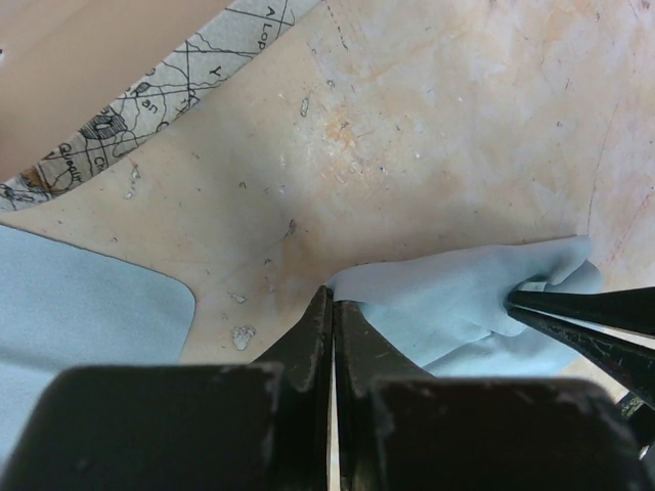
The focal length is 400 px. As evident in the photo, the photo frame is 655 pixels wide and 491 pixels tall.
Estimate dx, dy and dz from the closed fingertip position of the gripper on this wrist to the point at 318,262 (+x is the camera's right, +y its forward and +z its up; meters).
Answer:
(-0.006, 0.001, 0.013)

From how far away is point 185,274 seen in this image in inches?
5.33

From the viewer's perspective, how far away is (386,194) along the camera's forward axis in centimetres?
15.5

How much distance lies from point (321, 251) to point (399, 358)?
7.2 cm

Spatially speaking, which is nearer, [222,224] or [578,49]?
[222,224]

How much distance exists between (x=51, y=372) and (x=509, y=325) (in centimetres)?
17.7

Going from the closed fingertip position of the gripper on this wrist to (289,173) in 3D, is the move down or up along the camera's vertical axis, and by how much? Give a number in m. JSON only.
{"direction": "up", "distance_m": 0.045}

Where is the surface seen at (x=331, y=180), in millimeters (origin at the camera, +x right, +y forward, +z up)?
(-1, 147, 24)

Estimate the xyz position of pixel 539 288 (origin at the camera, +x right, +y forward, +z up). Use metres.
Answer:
(0.092, 0.177, -0.019)

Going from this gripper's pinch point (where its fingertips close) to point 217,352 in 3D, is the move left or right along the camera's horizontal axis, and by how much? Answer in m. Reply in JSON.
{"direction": "left", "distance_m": 0.042}

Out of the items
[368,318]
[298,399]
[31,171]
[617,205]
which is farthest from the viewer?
[617,205]

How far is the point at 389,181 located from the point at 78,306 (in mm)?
116

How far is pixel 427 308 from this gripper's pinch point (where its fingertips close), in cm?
3.7

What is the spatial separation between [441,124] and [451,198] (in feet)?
0.10

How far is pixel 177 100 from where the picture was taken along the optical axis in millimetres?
82

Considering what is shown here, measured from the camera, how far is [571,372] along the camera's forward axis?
0.673 feet

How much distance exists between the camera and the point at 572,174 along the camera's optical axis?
185 millimetres

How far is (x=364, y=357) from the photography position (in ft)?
0.27

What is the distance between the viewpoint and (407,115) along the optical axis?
0.502 feet

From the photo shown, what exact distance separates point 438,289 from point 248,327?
2.82 inches

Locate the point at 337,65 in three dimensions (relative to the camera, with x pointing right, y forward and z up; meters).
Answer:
(0.002, 0.142, 0.064)

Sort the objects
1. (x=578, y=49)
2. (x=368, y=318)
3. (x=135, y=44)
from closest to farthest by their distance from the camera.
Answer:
(x=135, y=44) → (x=368, y=318) → (x=578, y=49)

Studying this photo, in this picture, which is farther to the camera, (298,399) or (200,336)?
(200,336)

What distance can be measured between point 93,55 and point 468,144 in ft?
0.45

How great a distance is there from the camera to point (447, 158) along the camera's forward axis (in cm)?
16.2

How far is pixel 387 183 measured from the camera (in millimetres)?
155

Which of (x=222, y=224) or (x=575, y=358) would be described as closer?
(x=222, y=224)
